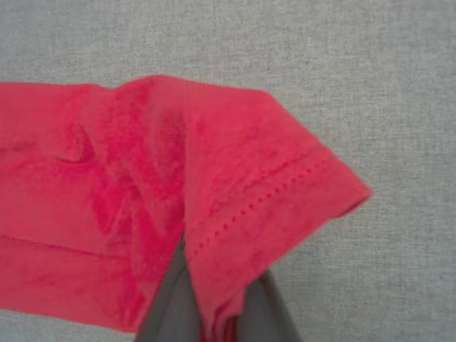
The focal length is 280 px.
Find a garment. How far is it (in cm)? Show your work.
Position in the image: (71, 164)
Edge pixels: (71, 320), (117, 87)
Size in the image = √((117 − 71)² + (320 − 87)²) = 237 px
Physical size ≈ 14.2 cm
Distance = focal length × physical size / size in the image = 280 × 14.2 / 237 = 16.8 cm
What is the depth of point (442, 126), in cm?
12.9
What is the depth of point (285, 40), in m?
0.143
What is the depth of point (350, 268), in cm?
13.6
